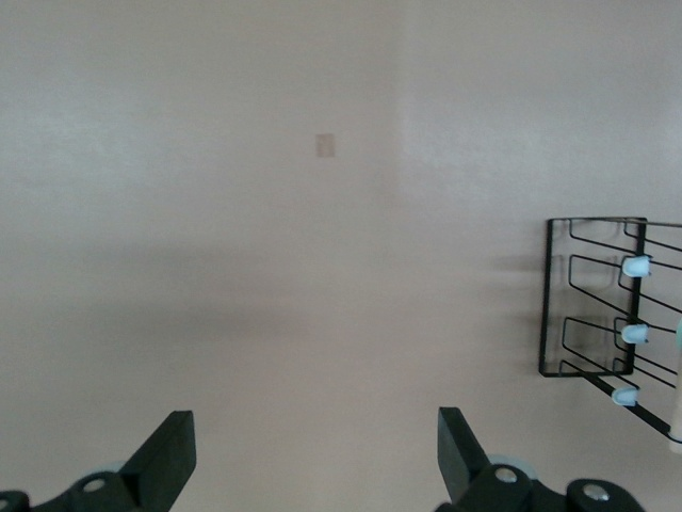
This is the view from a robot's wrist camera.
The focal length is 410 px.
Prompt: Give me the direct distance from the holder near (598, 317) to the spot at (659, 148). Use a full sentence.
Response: A straight line from the holder near (598, 317) to the spot at (659, 148) would be 9.4 inches long.

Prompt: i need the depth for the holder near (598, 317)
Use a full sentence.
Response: Relative to the camera, the holder near (598, 317) sits at a depth of 22.9 inches.

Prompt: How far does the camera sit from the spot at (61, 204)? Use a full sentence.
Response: The spot at (61, 204) appears at a camera distance of 21.5 inches.

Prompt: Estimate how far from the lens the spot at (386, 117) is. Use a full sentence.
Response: In this image, the depth of the spot at (386, 117) is roughly 21.1 inches.

